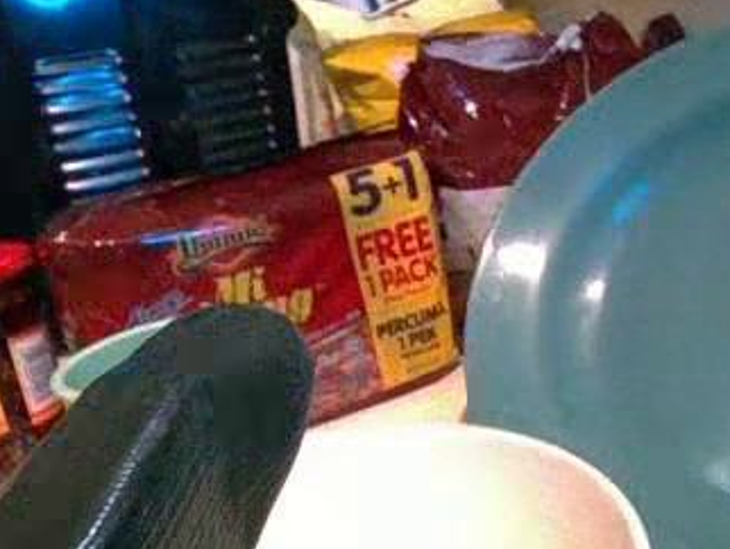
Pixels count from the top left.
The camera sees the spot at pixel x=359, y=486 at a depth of 28.7 cm.
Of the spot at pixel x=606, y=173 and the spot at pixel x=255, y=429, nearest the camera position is the spot at pixel x=255, y=429.
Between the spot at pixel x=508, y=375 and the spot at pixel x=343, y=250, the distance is 13.5 cm.
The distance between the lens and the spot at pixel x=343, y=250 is 44.4 cm.
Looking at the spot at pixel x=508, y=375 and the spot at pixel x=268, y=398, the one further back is the spot at pixel x=508, y=375.
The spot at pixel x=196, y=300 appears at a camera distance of 42.5 cm.
